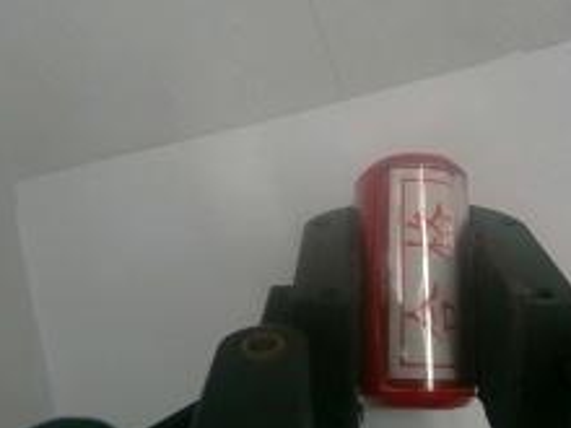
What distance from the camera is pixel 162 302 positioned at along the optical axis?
137 millimetres

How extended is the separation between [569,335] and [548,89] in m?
0.096

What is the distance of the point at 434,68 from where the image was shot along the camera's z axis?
0.151 meters

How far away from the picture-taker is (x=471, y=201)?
0.137 meters

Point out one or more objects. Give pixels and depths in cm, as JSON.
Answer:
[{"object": "glossy red cylindrical stamp", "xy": [413, 291], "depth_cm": 8.7}]

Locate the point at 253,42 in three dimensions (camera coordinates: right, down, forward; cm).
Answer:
(-0.8, -4.7, 15.7)

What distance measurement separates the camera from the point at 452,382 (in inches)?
3.26

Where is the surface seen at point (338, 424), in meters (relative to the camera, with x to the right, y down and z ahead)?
(0.007, 0.029, 0.076)

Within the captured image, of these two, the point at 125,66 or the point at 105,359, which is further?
the point at 125,66

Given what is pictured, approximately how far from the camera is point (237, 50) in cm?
15.7

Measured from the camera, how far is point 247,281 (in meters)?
0.136

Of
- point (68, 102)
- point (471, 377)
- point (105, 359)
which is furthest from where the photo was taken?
point (68, 102)

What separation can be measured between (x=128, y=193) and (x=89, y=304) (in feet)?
0.093

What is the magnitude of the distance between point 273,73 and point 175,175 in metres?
0.038

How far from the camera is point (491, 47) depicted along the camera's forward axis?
15.1 cm

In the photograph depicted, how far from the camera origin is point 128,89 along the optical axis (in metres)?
0.155

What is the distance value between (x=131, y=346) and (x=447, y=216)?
0.268 feet

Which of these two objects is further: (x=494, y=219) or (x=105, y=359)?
(x=105, y=359)
